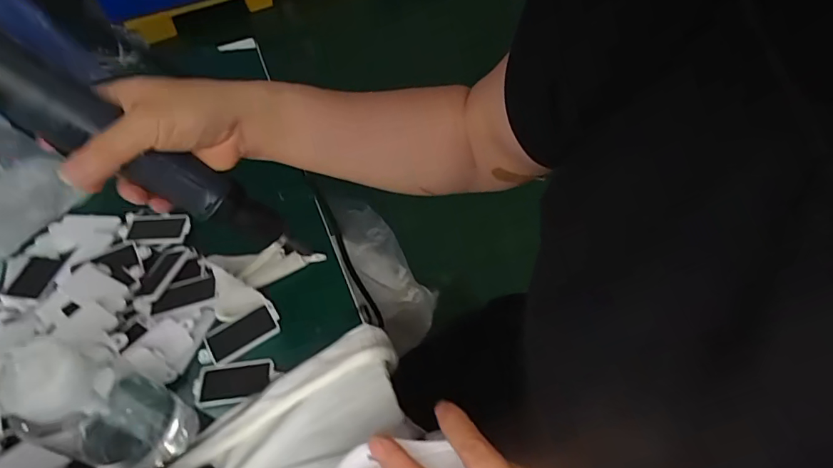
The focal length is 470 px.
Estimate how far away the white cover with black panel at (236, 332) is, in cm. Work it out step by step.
Edge pixels: (198, 357), (279, 316)
True size ≈ 8.0 cm
Size in pixels = √((279 − 198)² + (357 − 316)²) = 91 px
Distance = focal length × true size ÷ size in pixels = 470 × 8.0 ÷ 91 = 41.3 cm
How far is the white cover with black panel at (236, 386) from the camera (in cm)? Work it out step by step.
Edge pixels: (192, 388), (279, 374)
True size ≈ 7.2 cm
Size in pixels = √((279 − 192)² + (388 − 374)²) = 88 px
Distance = focal length × true size ÷ size in pixels = 470 × 7.2 ÷ 88 = 38.5 cm
